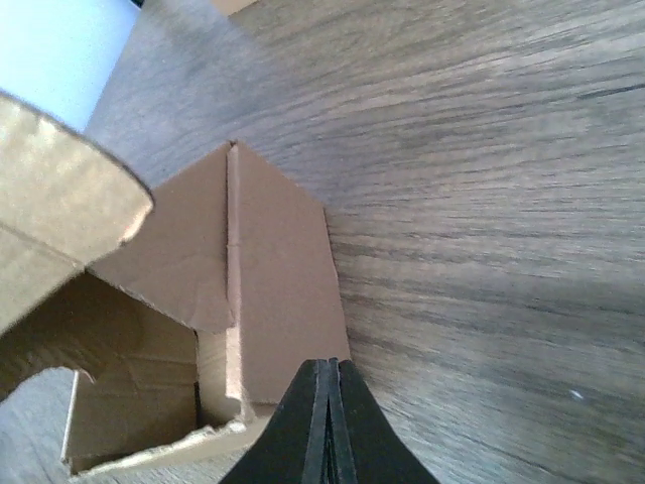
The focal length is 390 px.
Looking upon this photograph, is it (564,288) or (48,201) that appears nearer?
(48,201)

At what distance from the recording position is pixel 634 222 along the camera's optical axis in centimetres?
11.6

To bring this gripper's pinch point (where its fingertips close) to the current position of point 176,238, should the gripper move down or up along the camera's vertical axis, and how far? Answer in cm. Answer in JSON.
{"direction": "up", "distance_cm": 3.5}

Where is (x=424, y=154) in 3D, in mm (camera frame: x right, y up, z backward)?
(47, 39, -176)

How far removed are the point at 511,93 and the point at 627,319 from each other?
96 millimetres

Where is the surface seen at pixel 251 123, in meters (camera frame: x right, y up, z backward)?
(-0.051, 0.087, -0.287)

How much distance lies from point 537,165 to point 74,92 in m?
0.770

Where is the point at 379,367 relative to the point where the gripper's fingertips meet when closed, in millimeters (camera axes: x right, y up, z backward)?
(21, -14, -58)

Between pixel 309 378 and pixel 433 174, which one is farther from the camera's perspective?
pixel 433 174

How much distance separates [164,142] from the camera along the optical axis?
0.384m

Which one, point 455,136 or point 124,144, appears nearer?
point 455,136

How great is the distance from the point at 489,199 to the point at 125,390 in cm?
17.4

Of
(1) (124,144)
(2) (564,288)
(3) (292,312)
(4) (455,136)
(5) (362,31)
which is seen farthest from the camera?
(1) (124,144)

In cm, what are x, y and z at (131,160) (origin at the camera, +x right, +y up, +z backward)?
(-20.7, 8.9, -42.8)

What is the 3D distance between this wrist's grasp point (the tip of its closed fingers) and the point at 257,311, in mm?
43

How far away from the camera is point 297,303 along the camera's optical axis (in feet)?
0.490

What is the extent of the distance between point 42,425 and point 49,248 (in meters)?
0.346

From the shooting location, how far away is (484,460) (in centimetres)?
11.9

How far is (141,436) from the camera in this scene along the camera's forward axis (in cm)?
17.3

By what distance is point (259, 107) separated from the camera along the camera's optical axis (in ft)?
0.946

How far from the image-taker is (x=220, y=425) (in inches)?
7.62

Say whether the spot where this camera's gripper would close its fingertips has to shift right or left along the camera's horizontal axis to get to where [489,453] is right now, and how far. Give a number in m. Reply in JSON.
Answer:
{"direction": "right", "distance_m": 0.050}

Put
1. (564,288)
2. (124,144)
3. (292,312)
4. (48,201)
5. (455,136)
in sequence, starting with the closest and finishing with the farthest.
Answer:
(48,201), (564,288), (292,312), (455,136), (124,144)

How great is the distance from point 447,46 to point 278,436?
0.193 m

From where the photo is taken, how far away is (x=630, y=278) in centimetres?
11.2

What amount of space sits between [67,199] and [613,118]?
159 millimetres

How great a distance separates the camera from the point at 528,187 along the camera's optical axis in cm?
14.1
